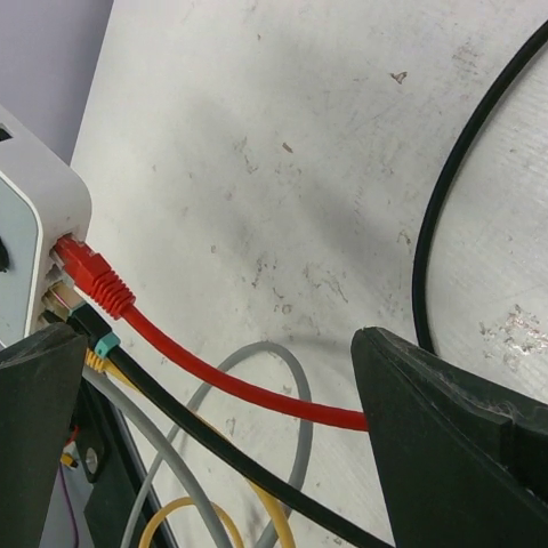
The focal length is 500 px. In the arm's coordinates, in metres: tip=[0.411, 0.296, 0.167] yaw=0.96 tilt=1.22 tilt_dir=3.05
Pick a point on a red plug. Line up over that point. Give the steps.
Red plug: pixel (89, 271)
Going straight down, the gripper lands at: (469, 326)
Error right in the image: about -0.044 m
Error up in the image: about 0.021 m
Image right, in the arm's axes = (cos(yaw), sin(yaw)) = (cos(0.96), sin(0.96)) = (0.574, 0.819)
Image up, in the arm's axes = (-sin(yaw), cos(yaw)) = (-0.819, 0.574)
Move = error right * image right + error up * image up = -0.044 * (0.574, 0.819) + 0.021 * (-0.819, 0.574) = (-0.042, -0.024) m
New position = tip + move = (0.411, 0.296) + (-0.042, -0.024) = (0.369, 0.272) m
Length of the move = sqrt((-0.042)^2 + (-0.024)^2) = 0.048 m
Lined up before moving (within 0.02 m)? 0.048 >= 0.02, so no
